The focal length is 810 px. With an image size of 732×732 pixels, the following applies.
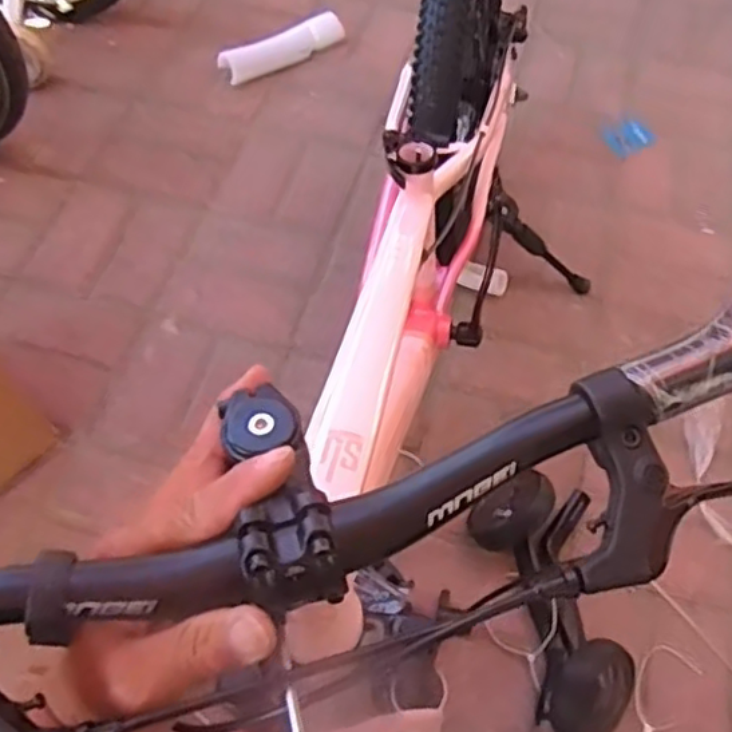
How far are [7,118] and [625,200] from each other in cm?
90.1

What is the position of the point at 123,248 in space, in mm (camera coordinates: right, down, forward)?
(-337, -165, 1155)

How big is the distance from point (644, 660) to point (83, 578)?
74.0 cm

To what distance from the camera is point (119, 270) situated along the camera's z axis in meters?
1.137

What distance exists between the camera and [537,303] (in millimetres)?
1136

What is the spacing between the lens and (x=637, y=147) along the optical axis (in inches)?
50.18

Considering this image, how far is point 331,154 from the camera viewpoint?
1274mm

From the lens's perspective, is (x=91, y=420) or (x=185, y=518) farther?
(x=91, y=420)

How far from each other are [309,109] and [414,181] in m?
0.640

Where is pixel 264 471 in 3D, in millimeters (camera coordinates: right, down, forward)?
(-41, 43, 339)

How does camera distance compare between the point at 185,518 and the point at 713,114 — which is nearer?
the point at 185,518

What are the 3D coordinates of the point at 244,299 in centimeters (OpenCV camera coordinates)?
(-16.8, -9.4, 114.0)

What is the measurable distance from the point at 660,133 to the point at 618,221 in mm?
197

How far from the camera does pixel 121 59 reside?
132.1 centimetres

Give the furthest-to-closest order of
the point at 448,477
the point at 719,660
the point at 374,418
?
1. the point at 719,660
2. the point at 374,418
3. the point at 448,477

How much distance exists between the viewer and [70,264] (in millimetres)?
1148

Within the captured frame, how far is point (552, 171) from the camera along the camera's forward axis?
123.0cm

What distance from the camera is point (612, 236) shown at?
1204mm

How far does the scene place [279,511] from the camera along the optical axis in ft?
1.118

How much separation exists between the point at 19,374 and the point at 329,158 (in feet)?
1.805

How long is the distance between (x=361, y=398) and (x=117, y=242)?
709 millimetres

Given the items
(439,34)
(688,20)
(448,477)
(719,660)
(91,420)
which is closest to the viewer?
(448,477)

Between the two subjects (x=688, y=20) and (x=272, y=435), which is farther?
(x=688, y=20)
